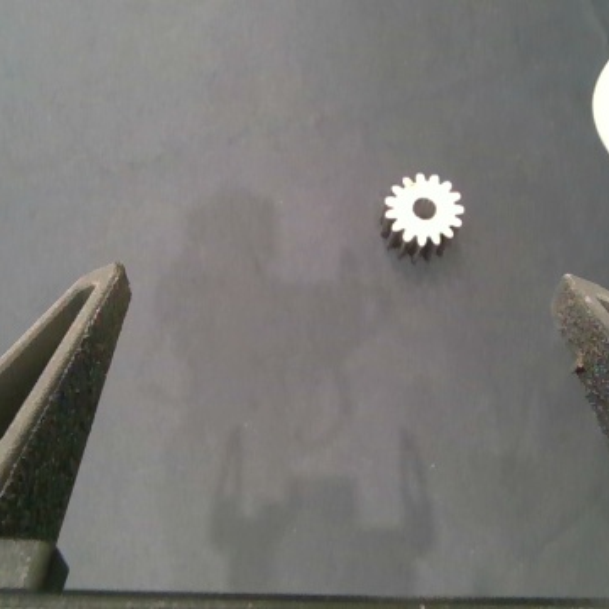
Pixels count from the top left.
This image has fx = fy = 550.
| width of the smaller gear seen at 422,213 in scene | 4.8 cm |
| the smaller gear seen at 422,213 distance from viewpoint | 37.0 cm |
